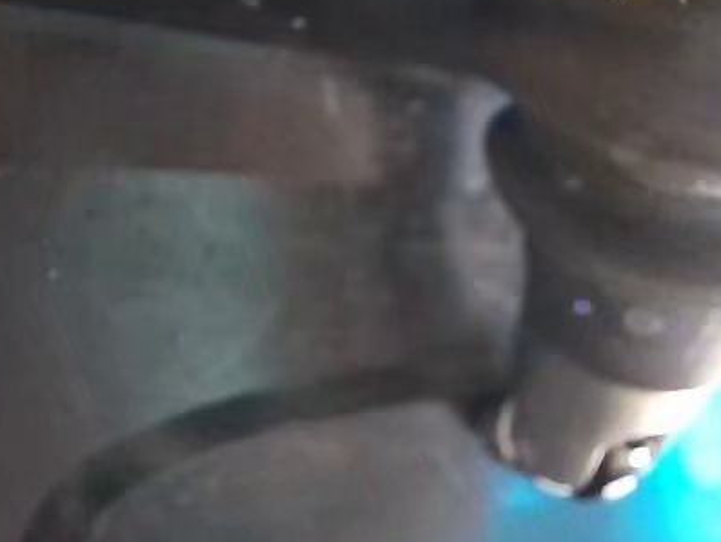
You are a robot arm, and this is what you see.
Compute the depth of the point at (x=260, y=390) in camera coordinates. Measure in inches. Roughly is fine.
4 in
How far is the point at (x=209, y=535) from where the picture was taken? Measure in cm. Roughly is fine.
12 cm
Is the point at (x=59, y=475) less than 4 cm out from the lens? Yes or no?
no
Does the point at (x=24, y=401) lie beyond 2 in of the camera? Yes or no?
yes
